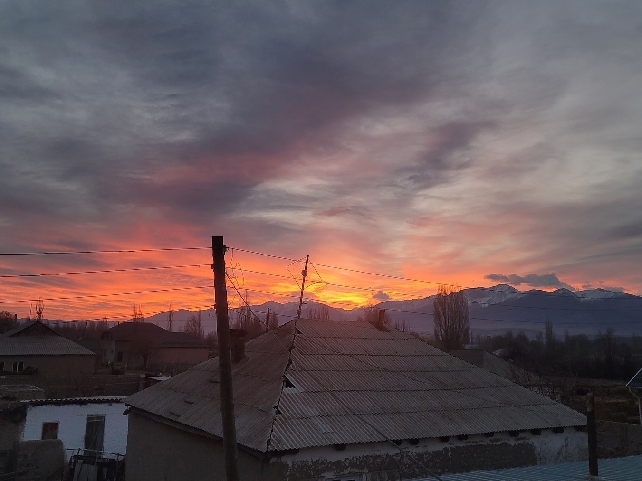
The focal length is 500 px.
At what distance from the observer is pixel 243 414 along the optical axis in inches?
574

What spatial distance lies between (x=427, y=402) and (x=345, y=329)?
5.70m

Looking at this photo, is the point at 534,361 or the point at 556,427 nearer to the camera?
the point at 556,427

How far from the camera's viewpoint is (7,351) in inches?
2067

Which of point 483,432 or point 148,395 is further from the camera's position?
point 148,395

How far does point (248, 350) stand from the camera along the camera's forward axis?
20.5 metres

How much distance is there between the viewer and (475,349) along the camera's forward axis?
2561 inches

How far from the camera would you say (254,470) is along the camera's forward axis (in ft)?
42.7

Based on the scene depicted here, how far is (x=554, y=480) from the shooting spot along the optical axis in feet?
37.1

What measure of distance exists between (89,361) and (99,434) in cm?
2792

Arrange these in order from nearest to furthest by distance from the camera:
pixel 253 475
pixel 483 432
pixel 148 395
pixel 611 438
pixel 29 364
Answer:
pixel 253 475, pixel 483 432, pixel 148 395, pixel 611 438, pixel 29 364

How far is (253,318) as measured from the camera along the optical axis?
2102 cm

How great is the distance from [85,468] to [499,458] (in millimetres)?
20652

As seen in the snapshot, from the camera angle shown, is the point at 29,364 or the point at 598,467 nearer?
the point at 598,467

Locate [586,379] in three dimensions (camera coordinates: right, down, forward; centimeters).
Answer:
(3924, 2067, 7583)

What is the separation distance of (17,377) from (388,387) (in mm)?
41058

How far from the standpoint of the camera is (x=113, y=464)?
2613 cm

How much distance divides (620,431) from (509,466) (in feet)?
44.2

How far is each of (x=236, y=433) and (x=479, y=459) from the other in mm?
8058

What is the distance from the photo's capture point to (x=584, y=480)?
11.3m

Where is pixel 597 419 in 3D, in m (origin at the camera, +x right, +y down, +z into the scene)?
(19.02, 12.41, 35.33)

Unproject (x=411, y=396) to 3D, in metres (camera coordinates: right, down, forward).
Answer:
(3.04, 5.32, 17.13)

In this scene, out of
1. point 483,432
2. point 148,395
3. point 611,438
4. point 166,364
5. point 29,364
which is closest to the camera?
point 483,432
